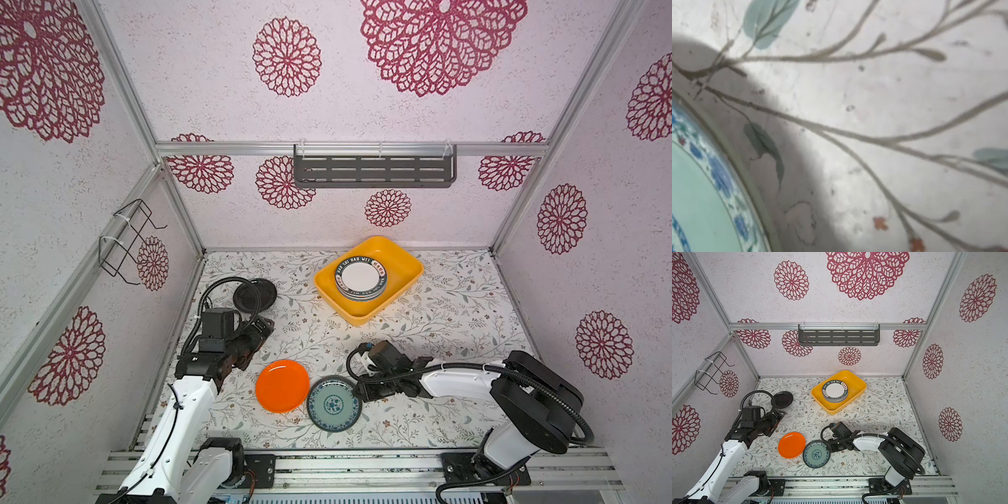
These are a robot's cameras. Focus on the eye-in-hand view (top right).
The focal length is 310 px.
Prompt: what's the gap in depth from the spot at pixel [887, 80] to the spot at pixel [709, 70]
Response: 2 cm

Prompt: For this image, determine the depth of the spot at pixel [913, 62].
Response: 8 cm

Prompt: Does the spot at pixel [836, 223] fall at a range of less than 4.1 cm from the camera? (Y/N)
Response: N

Prompt: Does the spot at pixel [861, 94] fall at a range of less than 10 cm from the camera? (Y/N)
Response: Y

Prompt: distance camera the spot at pixel [981, 173]
Response: 7 cm

Prompt: Give the depth of the spot at pixel [943, 231] relative to the camera.
Response: 8 cm

